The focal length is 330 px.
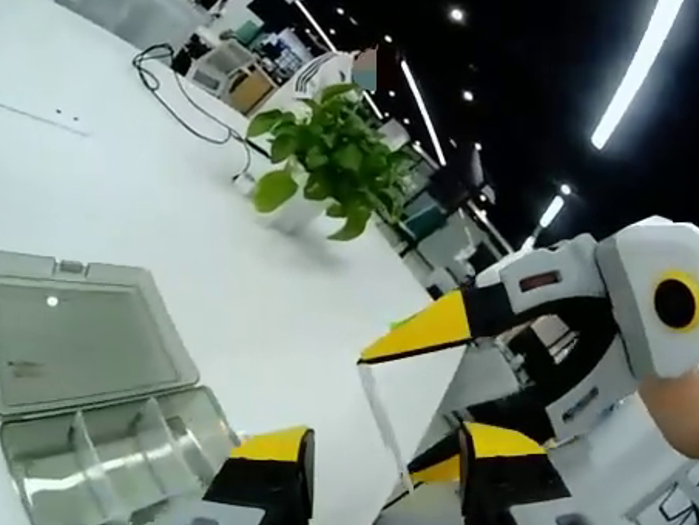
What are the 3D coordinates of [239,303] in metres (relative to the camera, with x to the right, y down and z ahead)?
(-0.136, 0.048, 0.383)

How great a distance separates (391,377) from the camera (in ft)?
1.898

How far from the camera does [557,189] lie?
3.666 metres

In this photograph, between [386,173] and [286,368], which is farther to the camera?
[386,173]

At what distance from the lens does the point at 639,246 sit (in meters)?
0.099

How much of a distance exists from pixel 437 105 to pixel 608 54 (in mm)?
3156

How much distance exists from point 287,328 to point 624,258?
39.6 cm

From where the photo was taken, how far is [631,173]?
2.302m

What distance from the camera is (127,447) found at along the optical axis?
0.502ft

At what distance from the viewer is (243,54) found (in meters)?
2.218

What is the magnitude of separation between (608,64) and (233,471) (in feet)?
10.939

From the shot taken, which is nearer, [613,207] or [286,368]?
[286,368]

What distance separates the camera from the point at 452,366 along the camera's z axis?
3.425ft

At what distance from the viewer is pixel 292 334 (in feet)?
1.421

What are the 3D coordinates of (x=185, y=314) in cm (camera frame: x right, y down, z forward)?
(-16.6, 4.9, 29.6)

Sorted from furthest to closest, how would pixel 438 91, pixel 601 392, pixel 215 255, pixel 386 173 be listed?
pixel 438 91
pixel 386 173
pixel 215 255
pixel 601 392

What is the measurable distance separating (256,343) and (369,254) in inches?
33.46
